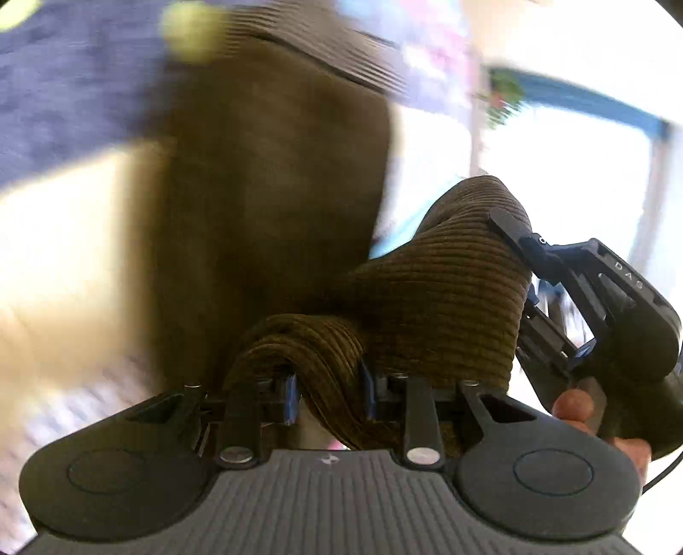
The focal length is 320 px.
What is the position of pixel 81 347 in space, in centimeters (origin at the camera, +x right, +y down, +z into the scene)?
(-10.9, 2.7, 10.4)

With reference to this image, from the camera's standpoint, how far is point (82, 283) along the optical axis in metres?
0.10

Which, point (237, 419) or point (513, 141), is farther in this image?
point (513, 141)

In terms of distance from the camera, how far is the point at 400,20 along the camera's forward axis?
333 mm

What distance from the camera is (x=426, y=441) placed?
66 mm

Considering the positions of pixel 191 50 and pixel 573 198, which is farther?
pixel 573 198

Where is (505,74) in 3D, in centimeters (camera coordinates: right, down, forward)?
(115.8, -141.5, 155.1)

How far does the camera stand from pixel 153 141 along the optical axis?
116 millimetres

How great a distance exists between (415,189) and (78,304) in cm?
55.4

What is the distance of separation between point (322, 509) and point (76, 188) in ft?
0.43

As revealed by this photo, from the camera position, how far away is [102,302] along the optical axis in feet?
0.37

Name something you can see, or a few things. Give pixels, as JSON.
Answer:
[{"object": "bright window", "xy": [576, 150]}, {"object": "brown corduroy pants", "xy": [273, 180]}]

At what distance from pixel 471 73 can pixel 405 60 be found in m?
1.08

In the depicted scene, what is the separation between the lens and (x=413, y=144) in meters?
0.49

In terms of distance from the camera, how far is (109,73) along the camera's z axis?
0.08 m

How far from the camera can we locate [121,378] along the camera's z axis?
12.6cm

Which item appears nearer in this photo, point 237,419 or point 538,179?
point 237,419
